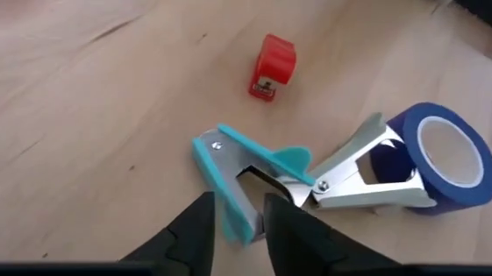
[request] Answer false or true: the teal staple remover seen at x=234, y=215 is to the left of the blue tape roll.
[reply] True
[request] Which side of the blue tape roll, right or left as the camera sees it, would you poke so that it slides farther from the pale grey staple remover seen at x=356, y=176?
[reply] Left
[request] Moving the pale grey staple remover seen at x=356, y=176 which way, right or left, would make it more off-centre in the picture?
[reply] Right
